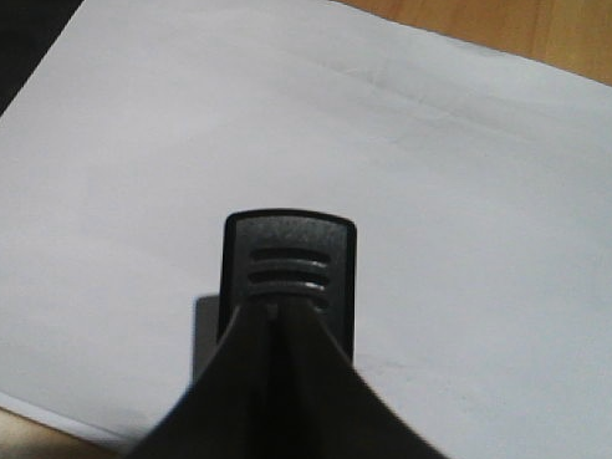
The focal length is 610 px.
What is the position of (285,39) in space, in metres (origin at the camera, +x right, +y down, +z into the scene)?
(-0.010, -0.093, 0.296)

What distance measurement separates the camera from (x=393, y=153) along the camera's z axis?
26.8 centimetres

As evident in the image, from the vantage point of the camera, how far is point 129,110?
0.871 feet

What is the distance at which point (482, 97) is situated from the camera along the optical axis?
0.294m

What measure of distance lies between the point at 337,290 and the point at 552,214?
0.485 ft

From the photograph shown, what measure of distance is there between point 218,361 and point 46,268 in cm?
16.2

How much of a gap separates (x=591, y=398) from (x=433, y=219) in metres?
0.084

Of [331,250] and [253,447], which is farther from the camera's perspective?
[331,250]

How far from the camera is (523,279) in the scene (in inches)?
9.73

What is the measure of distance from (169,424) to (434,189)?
0.662 ft

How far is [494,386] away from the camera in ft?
0.748

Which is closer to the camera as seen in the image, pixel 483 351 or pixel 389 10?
pixel 483 351

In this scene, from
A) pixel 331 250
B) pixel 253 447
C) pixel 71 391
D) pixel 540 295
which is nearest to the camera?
pixel 253 447

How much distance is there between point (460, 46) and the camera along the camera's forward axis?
304 mm

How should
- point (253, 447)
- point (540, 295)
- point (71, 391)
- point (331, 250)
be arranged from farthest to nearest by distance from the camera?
point (540, 295) → point (71, 391) → point (331, 250) → point (253, 447)

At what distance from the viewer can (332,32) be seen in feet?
0.979

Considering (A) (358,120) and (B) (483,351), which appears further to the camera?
(A) (358,120)

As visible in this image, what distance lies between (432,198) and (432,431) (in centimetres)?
9.1

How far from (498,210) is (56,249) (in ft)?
0.583

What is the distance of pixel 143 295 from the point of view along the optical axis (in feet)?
0.761

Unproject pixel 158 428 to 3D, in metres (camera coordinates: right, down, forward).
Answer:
(-0.018, 0.024, 0.077)

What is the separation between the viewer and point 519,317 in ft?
0.788

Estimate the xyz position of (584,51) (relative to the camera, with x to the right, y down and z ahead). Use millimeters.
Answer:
(136, -88, 309)
